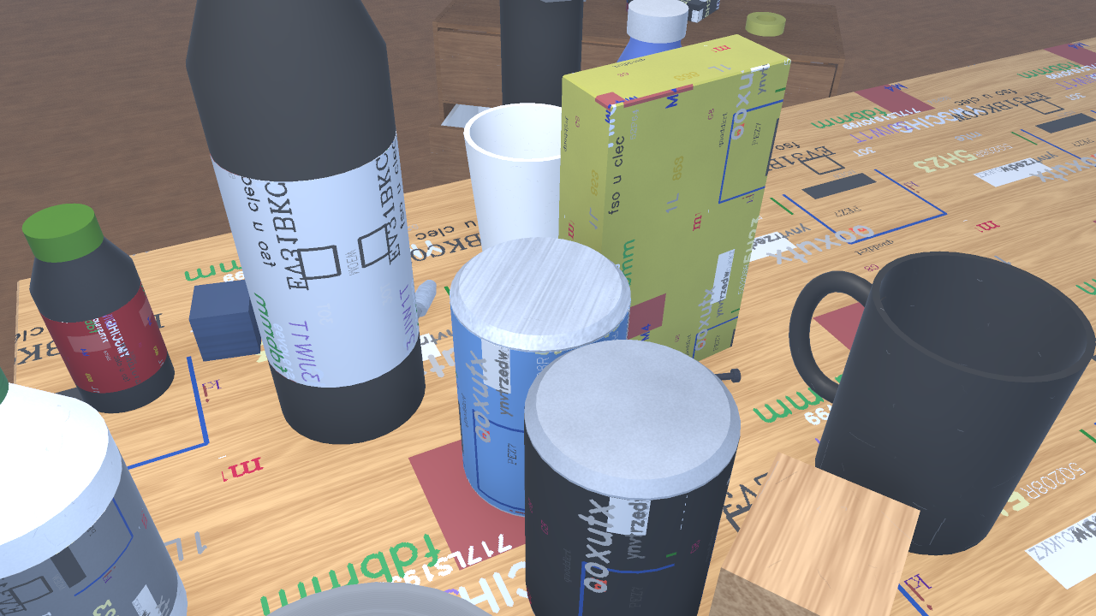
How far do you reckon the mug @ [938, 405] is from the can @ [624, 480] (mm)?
Roughly 139 millimetres
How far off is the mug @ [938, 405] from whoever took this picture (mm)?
Roughly 308 millimetres
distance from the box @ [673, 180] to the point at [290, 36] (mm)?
Roughly 169 millimetres
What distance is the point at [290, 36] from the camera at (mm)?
Roughly 283 millimetres
